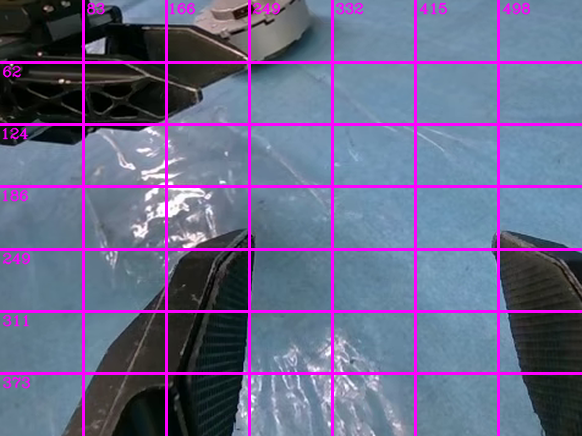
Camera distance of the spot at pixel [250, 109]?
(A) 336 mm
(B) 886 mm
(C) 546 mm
A
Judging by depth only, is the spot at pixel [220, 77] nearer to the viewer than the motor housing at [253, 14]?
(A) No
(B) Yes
B
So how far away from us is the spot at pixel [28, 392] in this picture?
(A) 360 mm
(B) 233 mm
B
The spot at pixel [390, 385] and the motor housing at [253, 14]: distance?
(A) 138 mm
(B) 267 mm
B
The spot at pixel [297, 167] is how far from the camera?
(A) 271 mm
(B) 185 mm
A
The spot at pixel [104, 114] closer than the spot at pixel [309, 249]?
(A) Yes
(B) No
A
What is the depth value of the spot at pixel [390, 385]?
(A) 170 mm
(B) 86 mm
A
